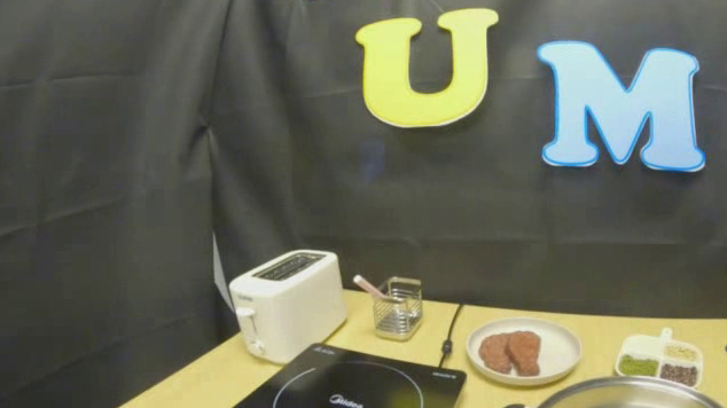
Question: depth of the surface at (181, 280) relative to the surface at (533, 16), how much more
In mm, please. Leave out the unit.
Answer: 353

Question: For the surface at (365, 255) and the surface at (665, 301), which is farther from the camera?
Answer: surface at (365, 255)

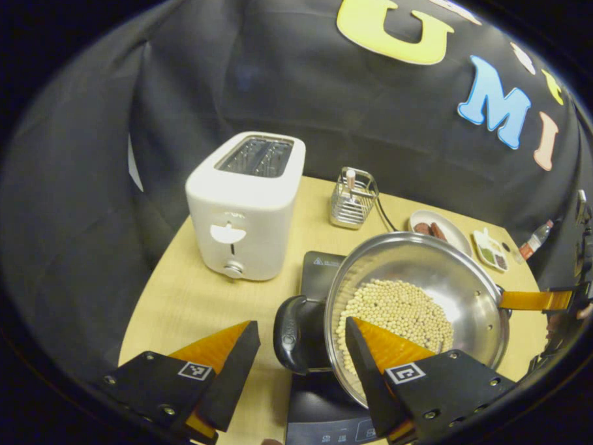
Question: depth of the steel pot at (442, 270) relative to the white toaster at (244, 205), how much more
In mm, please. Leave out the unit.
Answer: 56

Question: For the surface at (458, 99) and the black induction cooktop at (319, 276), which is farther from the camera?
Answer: surface at (458, 99)

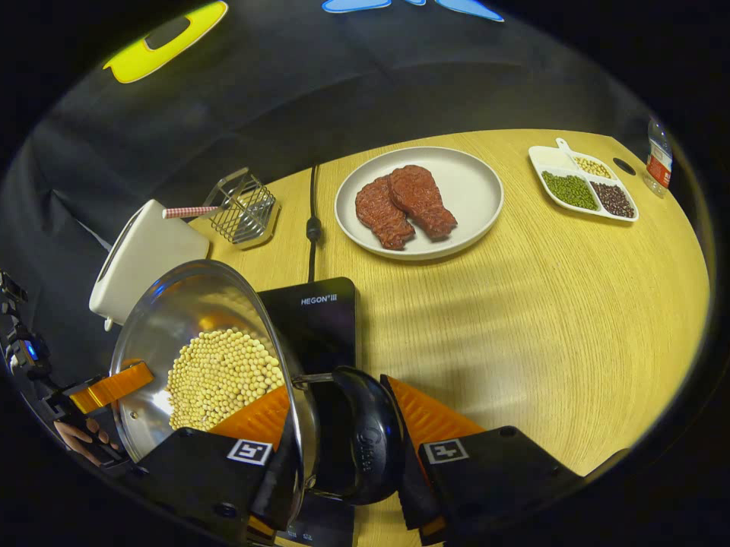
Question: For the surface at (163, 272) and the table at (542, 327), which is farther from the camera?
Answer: surface at (163, 272)

